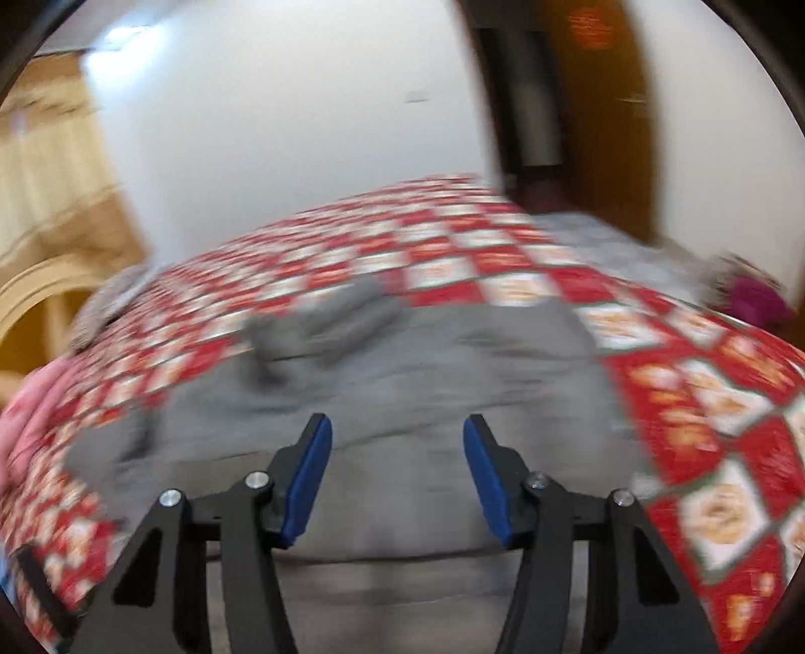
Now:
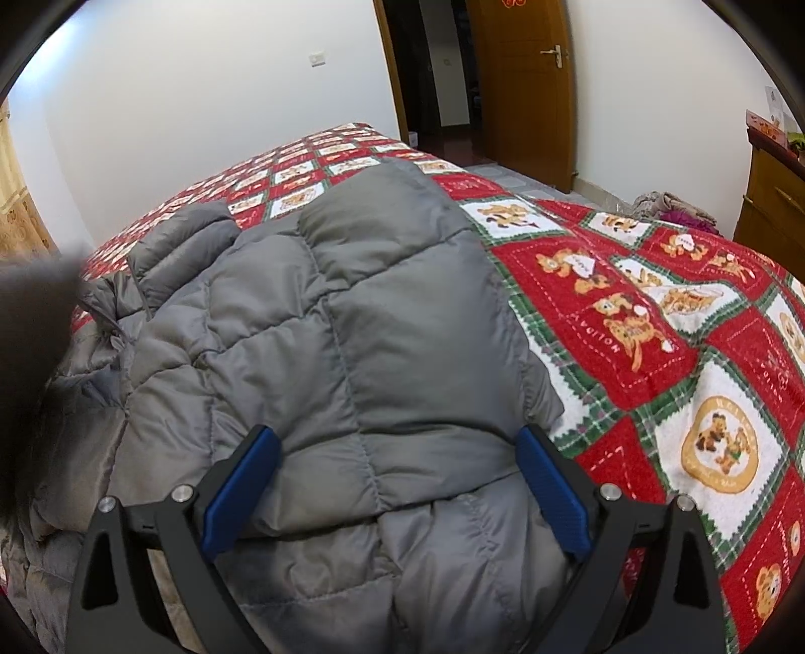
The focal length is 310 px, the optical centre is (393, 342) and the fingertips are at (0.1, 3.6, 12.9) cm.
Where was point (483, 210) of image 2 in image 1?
[596, 317]
